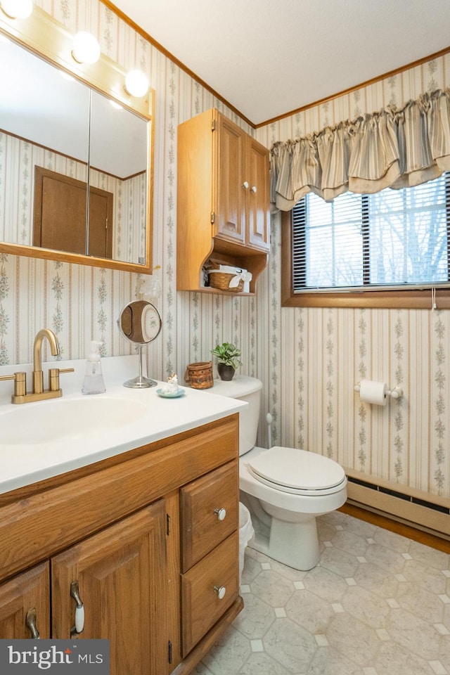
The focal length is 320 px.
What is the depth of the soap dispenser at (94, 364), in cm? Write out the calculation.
Endpoints: (93, 340), (93, 395)
Real span ≈ 19.7 cm
Apparent span = 395 − 340 = 55 px
Distance = focal length × real span ÷ apparent span = 320 × 19.7 ÷ 55 = 114.6 cm
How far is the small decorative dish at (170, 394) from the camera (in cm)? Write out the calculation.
Endpoints: (156, 394), (185, 393)
Real span ≈ 9.9 cm
Apparent span = √((185 − 156)² + (394 − 393)²) = 29 px
Distance = focal length × real span ÷ apparent span = 320 × 9.9 ÷ 29 = 109.2 cm
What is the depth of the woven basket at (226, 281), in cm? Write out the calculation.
Endpoints: (208, 278), (242, 282)
Real span ≈ 18.6 cm
Apparent span = √((242 − 208)² + (282 − 278)²) = 34 px
Distance = focal length × real span ÷ apparent span = 320 × 18.6 ÷ 34 = 175.1 cm
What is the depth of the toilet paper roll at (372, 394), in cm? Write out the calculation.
Endpoints: (358, 393), (387, 393)
Real span ≈ 15.7 cm
Apparent span = 387 − 358 = 29 px
Distance = focal length × real span ÷ apparent span = 320 × 15.7 ÷ 29 = 173.2 cm
